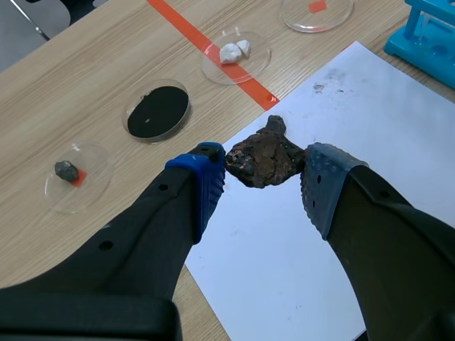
[INFO] breadth of the darker mineral at pixel x=266, y=159: 3 centimetres.
[INFO] greater camera distance (the blue test tube rack, the white paper sheet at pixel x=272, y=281): The blue test tube rack.
